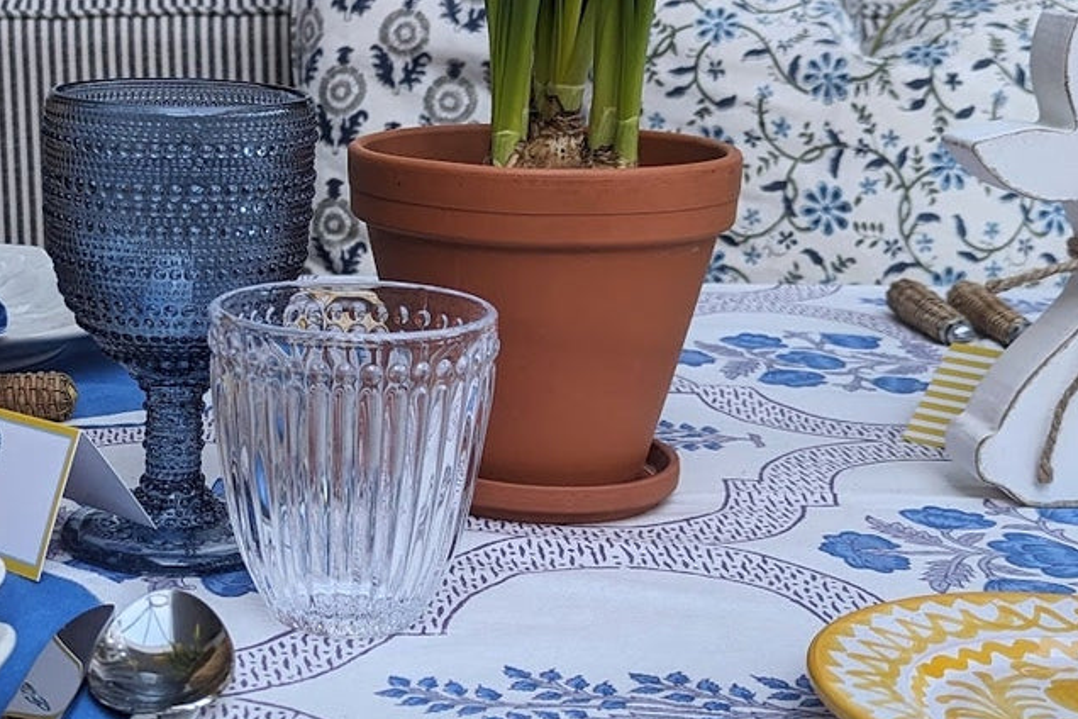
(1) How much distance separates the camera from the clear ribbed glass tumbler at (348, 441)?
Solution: 32 inches
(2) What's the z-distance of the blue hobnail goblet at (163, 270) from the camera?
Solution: 35 inches
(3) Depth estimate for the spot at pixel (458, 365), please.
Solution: 32 inches
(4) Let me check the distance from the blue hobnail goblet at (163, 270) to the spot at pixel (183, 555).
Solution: 4 inches
